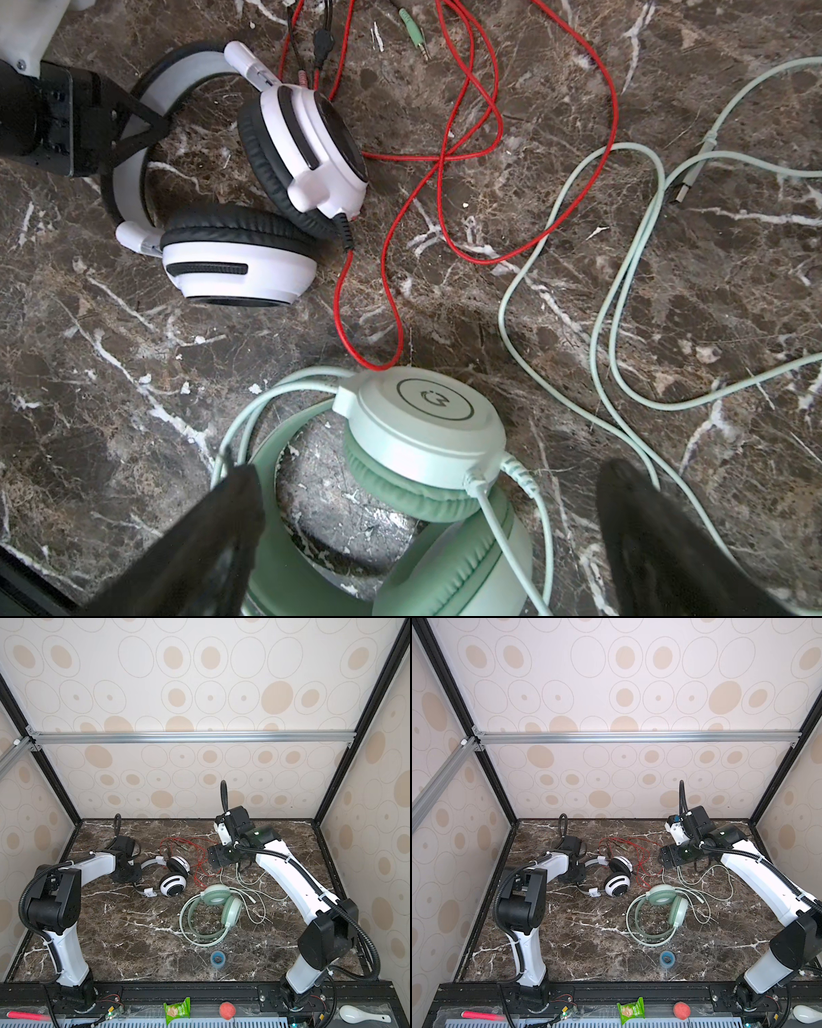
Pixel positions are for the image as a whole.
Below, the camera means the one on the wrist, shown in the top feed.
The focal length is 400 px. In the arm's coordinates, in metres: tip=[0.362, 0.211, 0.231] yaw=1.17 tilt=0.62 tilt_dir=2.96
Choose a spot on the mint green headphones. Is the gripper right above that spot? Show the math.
Mint green headphones: at (418, 459)
Spot straight below the gripper: (471, 363)
Error right in the picture: about -0.024 m
Error up in the picture: about -0.034 m
Picture right, in the arm's axes = (cos(yaw), sin(yaw)) = (cos(1.17), sin(1.17)) = (0.390, 0.921)
Picture up, in the arm's axes = (-sin(yaw), cos(yaw)) = (-0.921, 0.390)
Move = error right * picture right + error up * picture up = -0.024 * (0.390, 0.921) + (-0.034) * (-0.921, 0.390) = (0.022, -0.035) m
Goal = tip + move = (0.362, 0.211) + (0.022, -0.035) = (0.384, 0.176) m
Distance to move = sqrt(0.022^2 + (-0.035)^2) = 0.041 m
Lined up (within 0.02 m)? 0.041 >= 0.02, so no
